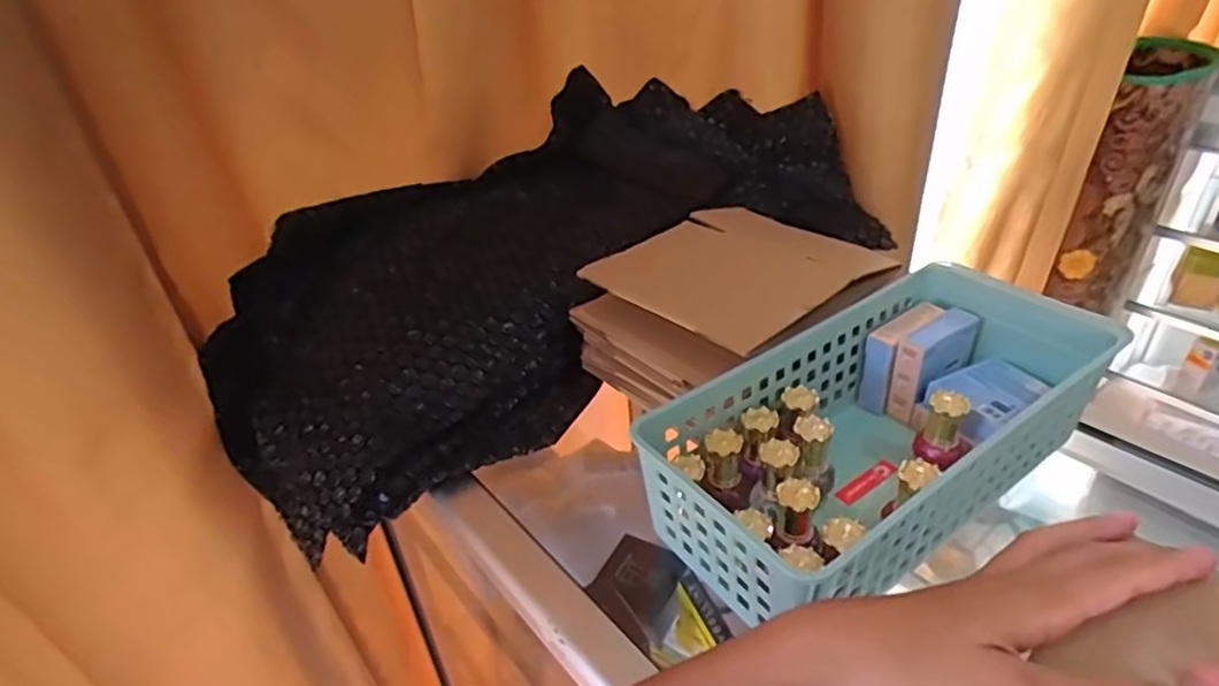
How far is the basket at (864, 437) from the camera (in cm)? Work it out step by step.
Edge pixels: (678, 556), (1118, 321)
True size ~ 30.7 cm
Apparent size = sqrt((1118 - 678)**2 + (556 - 321)**2) = 499 px
Focal length ~ 690 px
Depth = focal length * true size / apparent size = 690 * 30.7 / 499 = 42.5 cm
